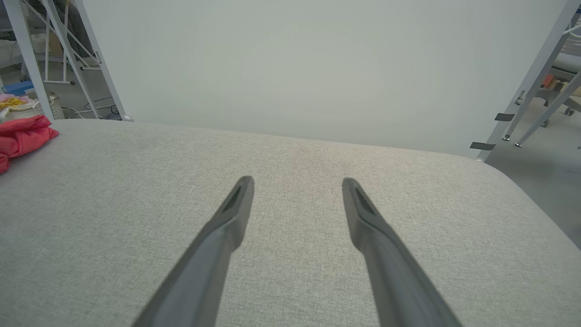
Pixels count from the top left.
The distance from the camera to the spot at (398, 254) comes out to 6.7 centimeters.
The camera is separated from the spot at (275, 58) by 59.1 centimeters.
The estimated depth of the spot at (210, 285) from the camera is 6.4 centimeters.
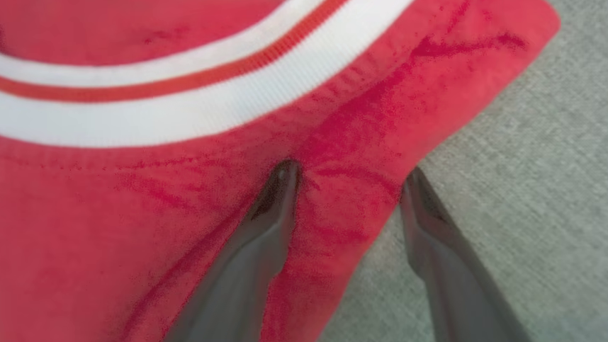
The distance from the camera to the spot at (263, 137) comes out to 9.0 centimeters.
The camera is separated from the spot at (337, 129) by 9.2 centimeters.
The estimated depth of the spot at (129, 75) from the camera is 9.0 centimeters.
